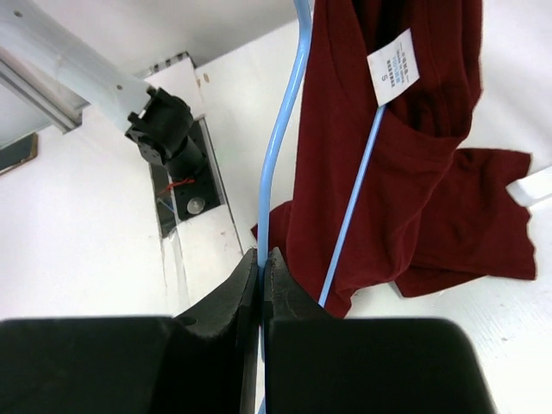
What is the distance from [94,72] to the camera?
41.6 cm

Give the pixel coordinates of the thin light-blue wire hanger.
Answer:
[262,216]

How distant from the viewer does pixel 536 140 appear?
17.06 inches

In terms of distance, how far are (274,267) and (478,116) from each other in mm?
480

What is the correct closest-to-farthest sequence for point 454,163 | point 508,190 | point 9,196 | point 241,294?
point 241,294
point 508,190
point 454,163
point 9,196

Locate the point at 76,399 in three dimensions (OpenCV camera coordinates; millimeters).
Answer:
(-17, 16, 29)

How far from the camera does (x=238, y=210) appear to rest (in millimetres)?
523

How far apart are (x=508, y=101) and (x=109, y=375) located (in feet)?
1.899

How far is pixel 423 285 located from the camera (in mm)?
383

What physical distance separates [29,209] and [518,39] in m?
0.920

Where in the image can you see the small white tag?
(392, 78)

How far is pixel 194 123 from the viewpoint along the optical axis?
645 mm

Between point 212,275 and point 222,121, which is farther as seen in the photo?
point 222,121

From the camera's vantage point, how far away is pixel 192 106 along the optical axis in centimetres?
66.7

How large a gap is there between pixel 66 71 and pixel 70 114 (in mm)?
404

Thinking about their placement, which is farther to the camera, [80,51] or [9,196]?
[9,196]

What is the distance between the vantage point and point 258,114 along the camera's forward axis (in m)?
0.608

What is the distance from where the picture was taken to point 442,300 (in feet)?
1.252

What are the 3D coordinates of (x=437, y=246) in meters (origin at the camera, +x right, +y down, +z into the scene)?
(0.180, 0.041, 0.381)
